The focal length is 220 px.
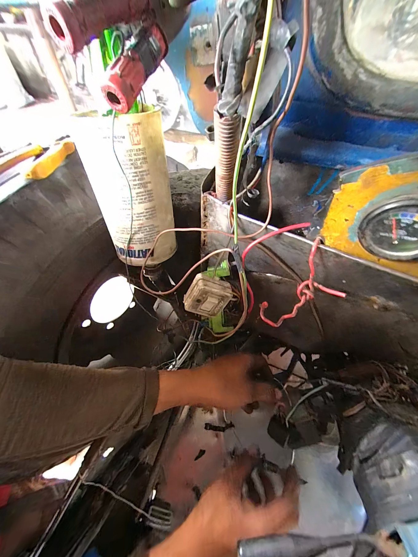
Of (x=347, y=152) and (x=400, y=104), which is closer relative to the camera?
(x=400, y=104)

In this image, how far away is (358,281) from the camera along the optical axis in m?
0.229

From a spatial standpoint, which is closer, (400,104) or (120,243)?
(400,104)

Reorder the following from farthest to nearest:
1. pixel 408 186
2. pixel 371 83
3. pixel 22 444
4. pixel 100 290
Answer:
pixel 100 290
pixel 22 444
pixel 371 83
pixel 408 186

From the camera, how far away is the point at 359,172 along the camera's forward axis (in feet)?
0.526

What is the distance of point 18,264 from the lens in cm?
24.2

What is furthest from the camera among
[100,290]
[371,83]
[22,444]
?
[100,290]

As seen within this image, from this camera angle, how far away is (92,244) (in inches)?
11.78

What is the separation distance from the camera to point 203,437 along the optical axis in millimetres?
660

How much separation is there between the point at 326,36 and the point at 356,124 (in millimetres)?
72

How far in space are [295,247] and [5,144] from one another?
0.370 m

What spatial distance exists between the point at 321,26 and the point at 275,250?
0.180m

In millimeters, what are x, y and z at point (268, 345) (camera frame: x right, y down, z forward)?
(133, 151, 487)

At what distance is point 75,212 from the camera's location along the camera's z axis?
0.275 m

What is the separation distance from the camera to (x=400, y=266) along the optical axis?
19.4 centimetres

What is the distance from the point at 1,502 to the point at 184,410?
17.27 inches

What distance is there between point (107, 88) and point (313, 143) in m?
0.192

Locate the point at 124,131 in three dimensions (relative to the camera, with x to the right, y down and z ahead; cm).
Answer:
(-7.3, -12.9, 19.0)

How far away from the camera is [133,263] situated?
28.8 cm

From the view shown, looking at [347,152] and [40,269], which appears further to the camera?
[40,269]

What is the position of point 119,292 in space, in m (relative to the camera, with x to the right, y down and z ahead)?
(-0.247, 0.039, 0.600)

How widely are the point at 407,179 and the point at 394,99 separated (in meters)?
0.085

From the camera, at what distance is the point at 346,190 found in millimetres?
173
